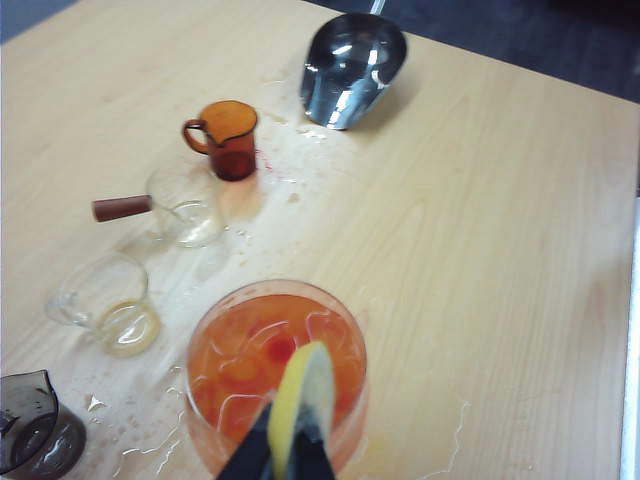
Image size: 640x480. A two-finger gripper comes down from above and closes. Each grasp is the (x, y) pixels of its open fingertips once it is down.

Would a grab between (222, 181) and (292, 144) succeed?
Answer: No

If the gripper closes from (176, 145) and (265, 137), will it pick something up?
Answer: Yes

